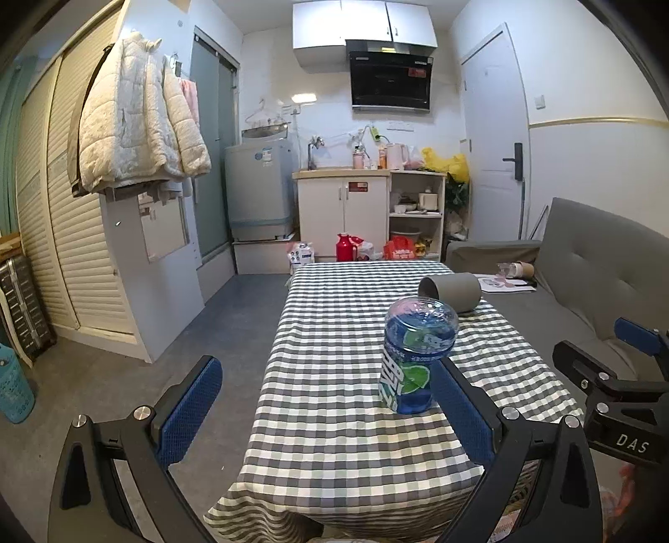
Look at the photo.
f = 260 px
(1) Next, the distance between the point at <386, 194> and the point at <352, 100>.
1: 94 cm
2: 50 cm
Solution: 1
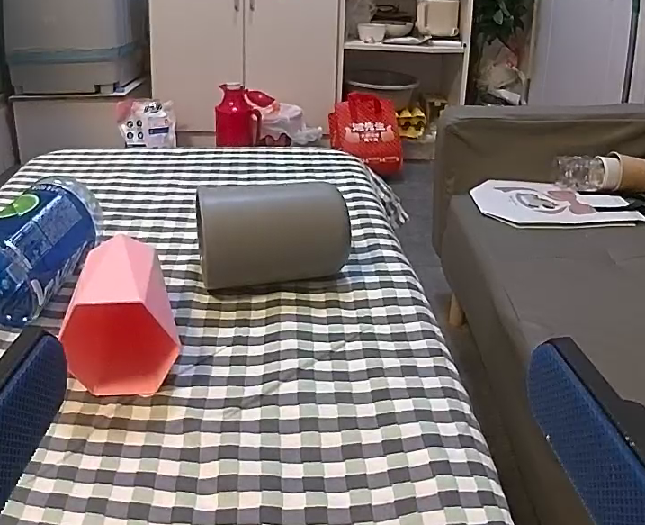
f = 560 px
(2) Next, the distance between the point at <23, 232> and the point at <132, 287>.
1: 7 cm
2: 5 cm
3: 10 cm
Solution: 3
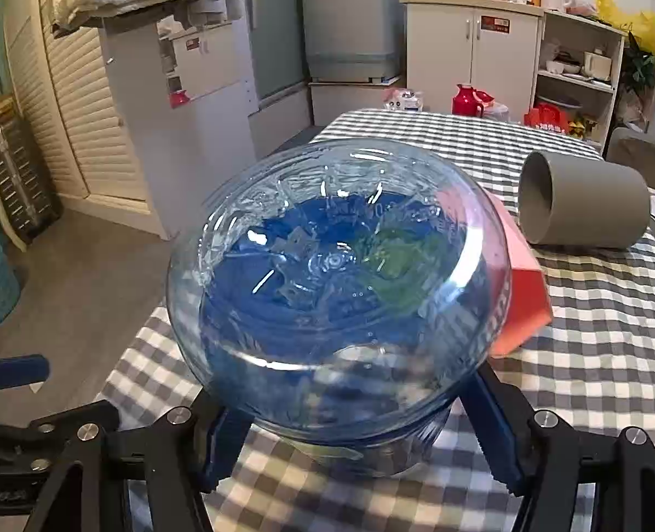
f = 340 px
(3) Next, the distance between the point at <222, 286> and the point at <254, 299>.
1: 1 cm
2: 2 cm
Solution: 1
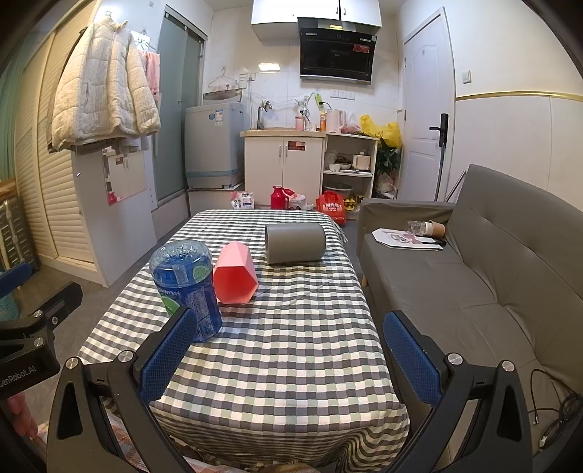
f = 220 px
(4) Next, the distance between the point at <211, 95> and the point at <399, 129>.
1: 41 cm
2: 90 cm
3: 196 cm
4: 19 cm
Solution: 3
